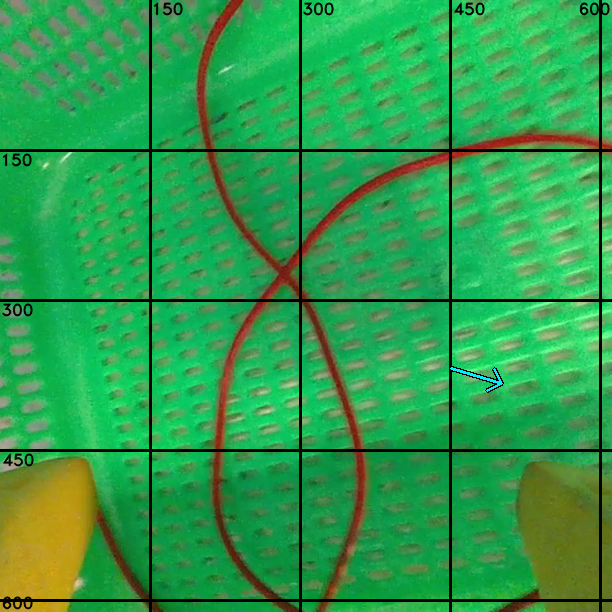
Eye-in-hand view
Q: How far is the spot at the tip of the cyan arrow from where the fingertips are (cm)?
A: approximately 8 cm
